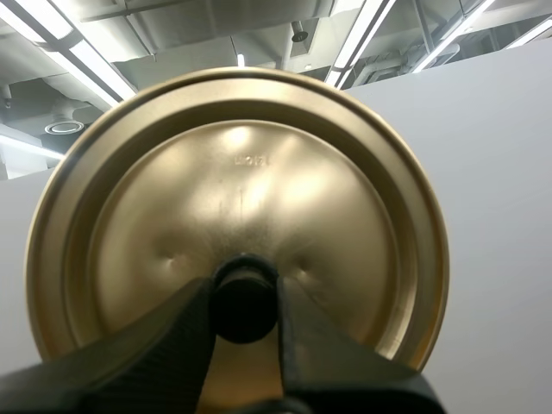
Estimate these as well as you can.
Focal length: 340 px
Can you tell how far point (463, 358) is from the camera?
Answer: 39.8 cm
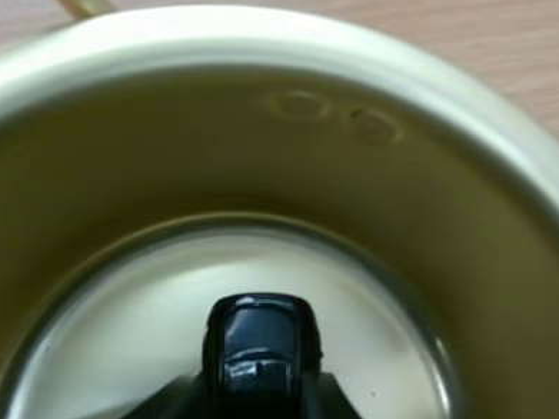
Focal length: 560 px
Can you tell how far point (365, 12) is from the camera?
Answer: 18.6 cm
